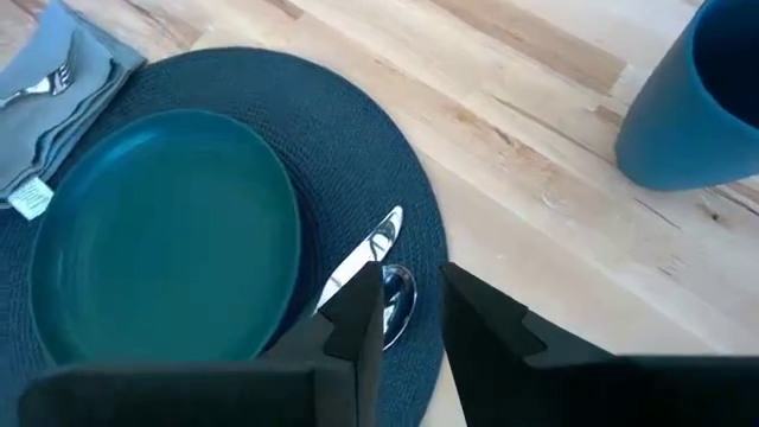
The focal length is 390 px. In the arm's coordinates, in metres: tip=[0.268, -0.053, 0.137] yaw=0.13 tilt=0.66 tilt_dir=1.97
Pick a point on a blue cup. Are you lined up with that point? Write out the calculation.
Blue cup: at (700, 101)
Spot straight below the gripper: (438, 305)
Offset right in the image: about 0.111 m
Offset up in the image: about 0.073 m
Image right, in the arm's axes = (cos(yaw), sin(yaw)) = (cos(0.13), sin(0.13)) = (0.992, 0.130)
Image up, in the arm's axes = (-sin(yaw), cos(yaw)) = (-0.130, 0.992)
Move = offset right * image right + offset up * image up = 0.111 * (0.992, 0.130) + 0.073 * (-0.130, 0.992) = (0.101, 0.087) m
Target = tip + move = (0.268, -0.053) + (0.101, 0.087) = (0.369, 0.034) m
Distance to move = sqrt(0.101^2 + 0.087^2) = 0.133 m
Lined up (within 0.02 m)? 0.133 >= 0.02, so no
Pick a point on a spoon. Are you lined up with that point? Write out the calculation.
Spoon: at (394, 291)
Spot straight below the gripper: (438, 305)
Offset right in the image: about -0.023 m
Offset up in the image: about 0.006 m
Image right, in the arm's axes = (cos(yaw), sin(yaw)) = (cos(0.13), sin(0.13)) = (0.992, 0.130)
Image up, in the arm's axes = (-sin(yaw), cos(yaw)) = (-0.130, 0.992)
Move = offset right * image right + offset up * image up = -0.023 * (0.992, 0.130) + 0.006 * (-0.130, 0.992) = (-0.024, 0.003) m
Target = tip + move = (0.268, -0.053) + (-0.024, 0.003) = (0.244, -0.050) m
Distance to move = sqrt((-0.024)^2 + 0.003^2) = 0.024 m
Lined up (within 0.02 m)? 0.024 >= 0.02, so no
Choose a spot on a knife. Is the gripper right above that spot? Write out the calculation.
Knife: at (361, 252)
Spot straight below the gripper: (438, 305)
Offset right in the image: about -0.050 m
Offset up in the image: about 0.035 m
Image right, in the arm's axes = (cos(yaw), sin(yaw)) = (cos(0.13), sin(0.13)) = (0.992, 0.130)
Image up, in the arm's axes = (-sin(yaw), cos(yaw)) = (-0.130, 0.992)
Move = offset right * image right + offset up * image up = -0.050 * (0.992, 0.130) + 0.035 * (-0.130, 0.992) = (-0.054, 0.028) m
Target = tip + move = (0.268, -0.053) + (-0.054, 0.028) = (0.214, -0.025) m
Distance to move = sqrt((-0.054)^2 + 0.028^2) = 0.061 m
Lined up (within 0.02 m)? 0.061 >= 0.02, so no
